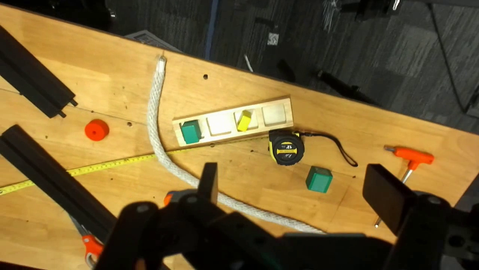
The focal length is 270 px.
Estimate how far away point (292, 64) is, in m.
1.316
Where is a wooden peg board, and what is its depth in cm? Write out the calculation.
Location: (271, 113)
Opposite edges: (175, 134), (291, 111)
Span in the image = sqrt((291 - 175)**2 + (134 - 111)**2) = 118 px
True span ~ 21.4 cm
Distance from the camera = focal length * true span / span in the image = 270 * 21.4 / 118 = 49.0 cm
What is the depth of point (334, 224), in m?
0.602
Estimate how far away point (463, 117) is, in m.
1.394
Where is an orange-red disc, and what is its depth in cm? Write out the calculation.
Location: (97, 129)
Opposite edges: (89, 137), (104, 122)
Span in the image = sqrt((104 - 89)**2 + (137 - 122)**2) = 21 px
True span ~ 4.1 cm
Distance from the camera = focal length * true span / span in the image = 270 * 4.1 / 21 = 52.7 cm
